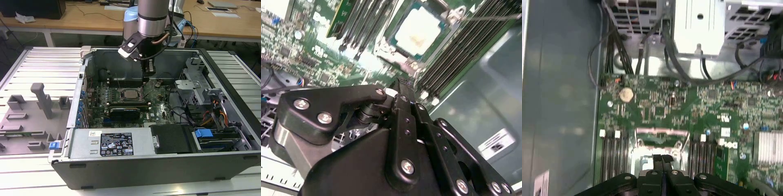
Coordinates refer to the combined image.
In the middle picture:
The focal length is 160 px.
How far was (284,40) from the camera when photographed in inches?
8.02

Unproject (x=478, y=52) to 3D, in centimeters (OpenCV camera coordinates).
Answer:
(11.4, -5.8, 20.9)

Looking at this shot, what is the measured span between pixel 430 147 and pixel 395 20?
15.5 centimetres

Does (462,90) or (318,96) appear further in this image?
(462,90)

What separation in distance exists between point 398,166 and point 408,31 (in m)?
0.17

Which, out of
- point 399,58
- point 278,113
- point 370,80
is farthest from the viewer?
point 370,80

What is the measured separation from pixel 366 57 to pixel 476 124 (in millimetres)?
155

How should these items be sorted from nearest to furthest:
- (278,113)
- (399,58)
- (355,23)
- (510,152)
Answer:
1. (278,113)
2. (510,152)
3. (355,23)
4. (399,58)

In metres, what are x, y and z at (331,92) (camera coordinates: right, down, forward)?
(-0.032, -0.002, 0.086)

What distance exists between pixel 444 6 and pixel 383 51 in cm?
8.7

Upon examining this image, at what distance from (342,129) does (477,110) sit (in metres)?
0.15

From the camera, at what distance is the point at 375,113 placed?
0.372 feet

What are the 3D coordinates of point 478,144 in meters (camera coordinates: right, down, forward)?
(0.088, 0.047, 0.161)

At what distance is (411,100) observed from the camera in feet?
0.46

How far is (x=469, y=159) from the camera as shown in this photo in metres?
0.10

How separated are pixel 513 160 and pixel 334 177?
0.461ft

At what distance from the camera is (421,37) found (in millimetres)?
193

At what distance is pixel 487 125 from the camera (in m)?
0.16

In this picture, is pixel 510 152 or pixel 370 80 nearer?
pixel 510 152

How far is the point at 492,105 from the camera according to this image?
0.17m

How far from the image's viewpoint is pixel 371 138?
7.6cm

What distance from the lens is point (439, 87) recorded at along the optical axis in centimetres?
23.7

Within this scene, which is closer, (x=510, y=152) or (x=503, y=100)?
(x=510, y=152)
